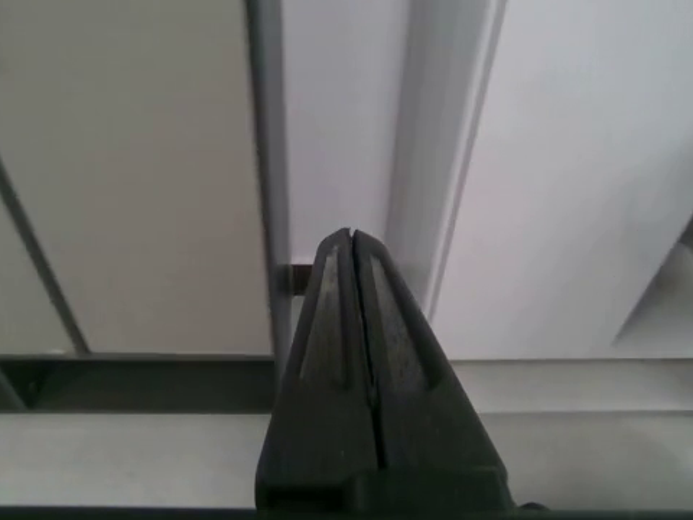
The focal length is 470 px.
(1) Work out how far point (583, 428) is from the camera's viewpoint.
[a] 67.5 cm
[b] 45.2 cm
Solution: a
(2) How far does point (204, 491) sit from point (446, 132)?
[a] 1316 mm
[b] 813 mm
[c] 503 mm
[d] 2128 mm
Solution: c
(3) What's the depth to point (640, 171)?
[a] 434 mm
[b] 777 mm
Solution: a
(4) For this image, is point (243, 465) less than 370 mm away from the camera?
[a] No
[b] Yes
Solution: a
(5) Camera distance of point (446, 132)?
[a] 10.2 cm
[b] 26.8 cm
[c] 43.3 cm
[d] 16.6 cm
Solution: c
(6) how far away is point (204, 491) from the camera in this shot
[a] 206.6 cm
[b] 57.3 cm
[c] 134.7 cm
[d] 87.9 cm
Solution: b
